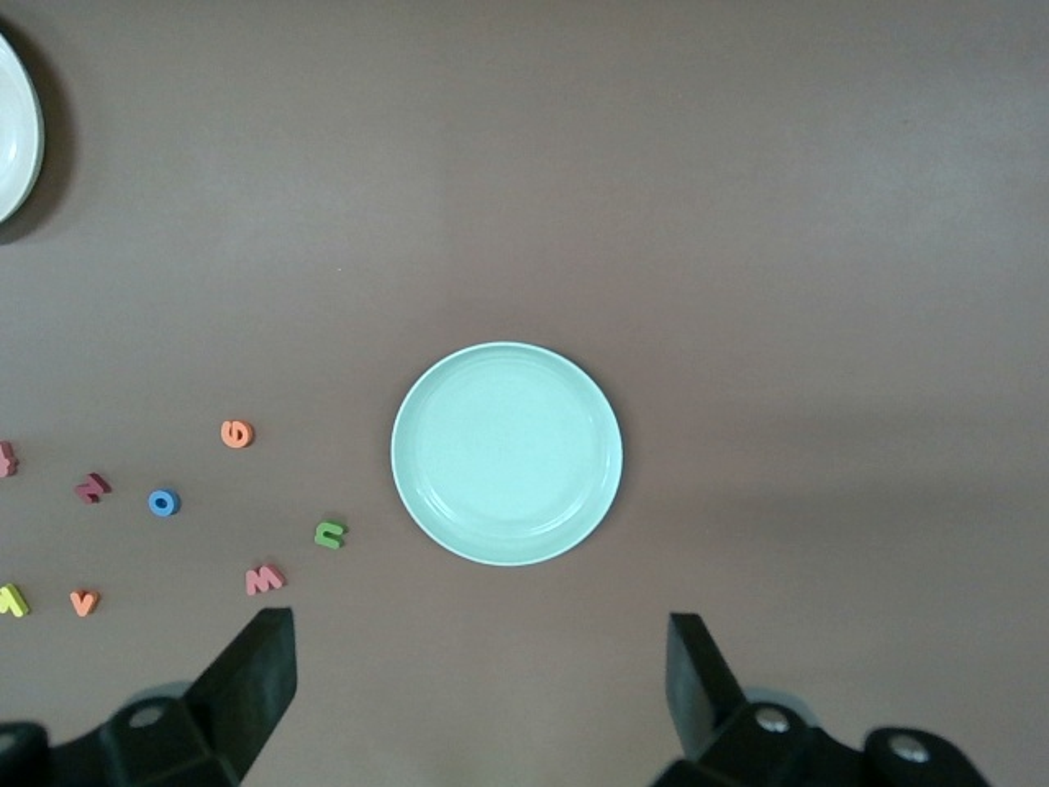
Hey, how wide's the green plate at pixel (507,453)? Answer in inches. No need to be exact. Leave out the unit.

8

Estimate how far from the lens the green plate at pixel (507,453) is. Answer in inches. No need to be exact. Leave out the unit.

22

